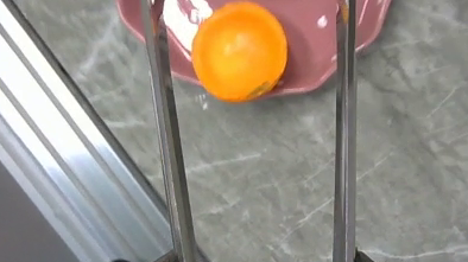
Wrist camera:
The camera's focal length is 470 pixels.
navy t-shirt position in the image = Not found
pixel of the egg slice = Not in this picture
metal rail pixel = column 49, row 121
